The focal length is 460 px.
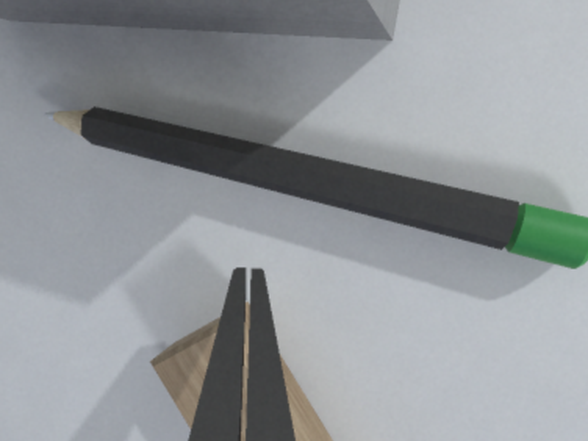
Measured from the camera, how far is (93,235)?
130 millimetres

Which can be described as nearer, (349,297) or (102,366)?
(349,297)

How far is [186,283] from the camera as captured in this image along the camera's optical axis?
123 millimetres

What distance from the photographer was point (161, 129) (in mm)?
109

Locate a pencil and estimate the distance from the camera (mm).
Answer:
(347,186), 96 mm

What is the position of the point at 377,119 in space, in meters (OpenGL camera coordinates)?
(0.017, 0.021, -0.101)

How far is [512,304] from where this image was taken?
0.10 metres

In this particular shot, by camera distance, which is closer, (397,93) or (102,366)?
(397,93)

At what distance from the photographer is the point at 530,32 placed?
0.09 m

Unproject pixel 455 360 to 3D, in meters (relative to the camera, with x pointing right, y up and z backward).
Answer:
(0.036, -0.031, -0.105)

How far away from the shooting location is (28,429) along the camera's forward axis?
0.508 ft

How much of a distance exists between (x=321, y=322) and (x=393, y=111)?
5.2 cm

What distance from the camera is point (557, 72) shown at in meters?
0.09

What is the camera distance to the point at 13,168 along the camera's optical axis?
0.14m

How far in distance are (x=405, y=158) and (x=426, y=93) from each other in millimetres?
14

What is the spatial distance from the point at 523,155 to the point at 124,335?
11.3 centimetres

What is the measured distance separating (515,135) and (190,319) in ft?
0.29
